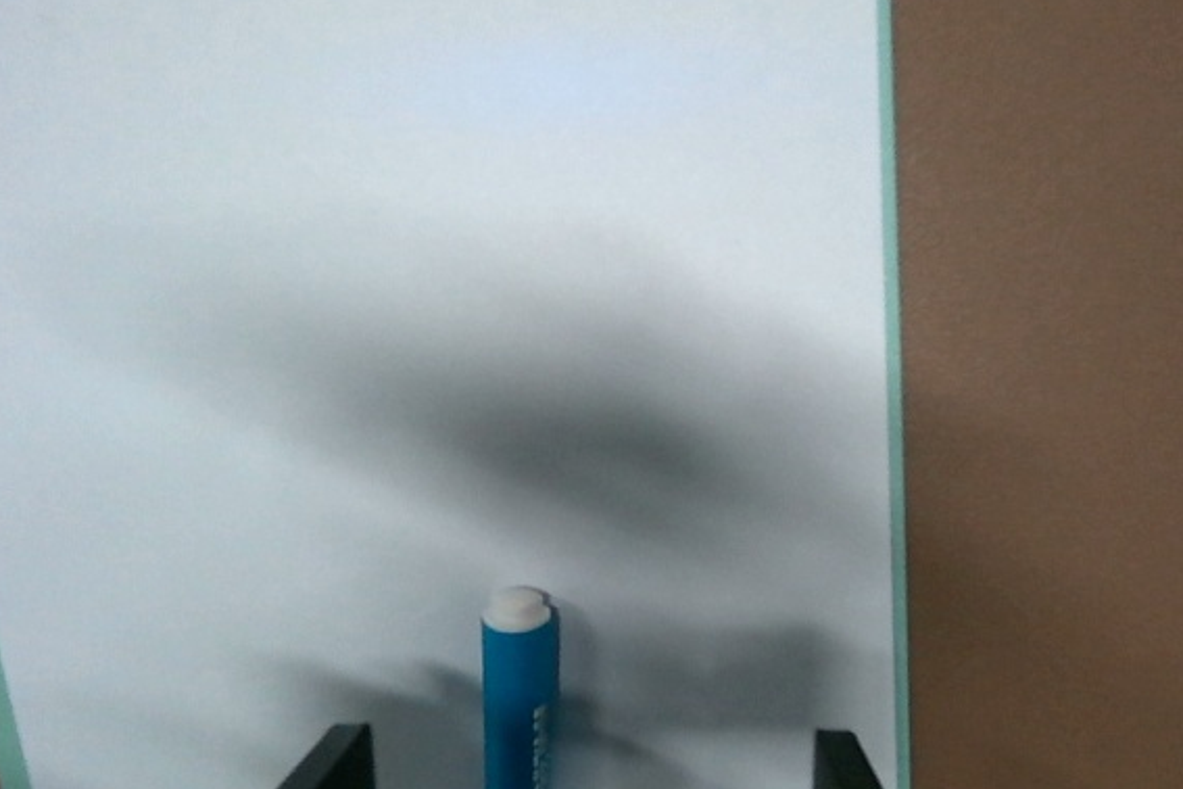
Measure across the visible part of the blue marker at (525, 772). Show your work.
True size ≈ 1.5 cm
Edge pixels: (485, 772), (549, 772)
Apparent size = 549 − 485 = 64 px
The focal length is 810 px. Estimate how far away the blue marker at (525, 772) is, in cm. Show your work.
Distance = focal length × true size ÷ apparent size = 810 × 1.5 ÷ 64 = 19.0 cm
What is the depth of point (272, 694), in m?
0.192
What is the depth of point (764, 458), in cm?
18.3
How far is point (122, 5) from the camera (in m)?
0.165
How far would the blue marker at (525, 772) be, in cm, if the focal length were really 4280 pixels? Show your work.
Distance = focal length × true size ÷ apparent size = 4280 × 1.5 ÷ 64 = 100.3 cm
